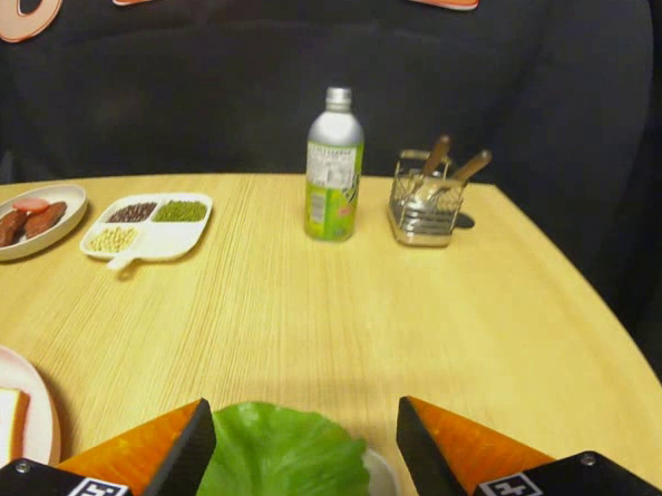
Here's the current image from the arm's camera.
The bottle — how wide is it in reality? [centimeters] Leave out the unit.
6

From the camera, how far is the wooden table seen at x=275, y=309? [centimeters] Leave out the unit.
34

